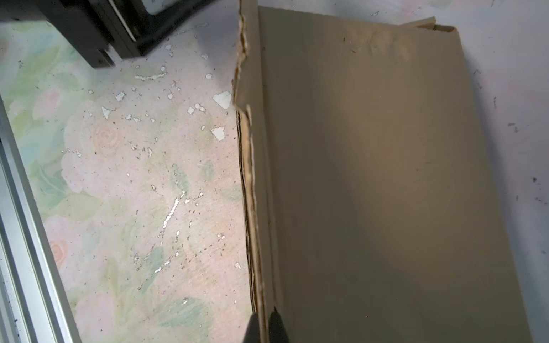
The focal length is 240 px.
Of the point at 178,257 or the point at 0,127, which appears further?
the point at 0,127

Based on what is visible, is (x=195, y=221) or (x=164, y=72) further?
(x=164, y=72)

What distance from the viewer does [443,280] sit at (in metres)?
0.147

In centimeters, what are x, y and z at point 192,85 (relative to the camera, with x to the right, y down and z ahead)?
(-9.2, -8.9, 27.0)

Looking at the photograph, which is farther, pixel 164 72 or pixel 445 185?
pixel 164 72

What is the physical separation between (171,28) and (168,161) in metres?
0.129

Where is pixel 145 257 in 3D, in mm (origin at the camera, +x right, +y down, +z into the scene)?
(-135, 84, 239)

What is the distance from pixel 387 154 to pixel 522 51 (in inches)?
7.85

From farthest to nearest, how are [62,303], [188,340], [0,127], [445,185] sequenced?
1. [0,127]
2. [62,303]
3. [188,340]
4. [445,185]

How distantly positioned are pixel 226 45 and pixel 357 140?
0.198 m

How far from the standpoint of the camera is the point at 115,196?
256 mm

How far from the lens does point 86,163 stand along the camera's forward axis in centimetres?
26.8

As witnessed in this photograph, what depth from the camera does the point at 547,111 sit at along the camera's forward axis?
0.743 ft

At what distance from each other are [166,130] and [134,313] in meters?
0.182

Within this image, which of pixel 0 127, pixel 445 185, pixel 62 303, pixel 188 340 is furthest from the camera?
pixel 0 127

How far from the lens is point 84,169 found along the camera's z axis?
267mm

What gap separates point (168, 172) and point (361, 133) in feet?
0.648

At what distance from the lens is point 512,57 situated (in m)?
0.239

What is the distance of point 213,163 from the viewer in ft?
0.820

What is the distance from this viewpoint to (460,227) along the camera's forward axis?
0.525ft

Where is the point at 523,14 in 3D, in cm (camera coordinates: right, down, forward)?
(22.9, -13.6, 24.6)

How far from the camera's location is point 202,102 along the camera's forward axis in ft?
0.869

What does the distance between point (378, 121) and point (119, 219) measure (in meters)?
0.263
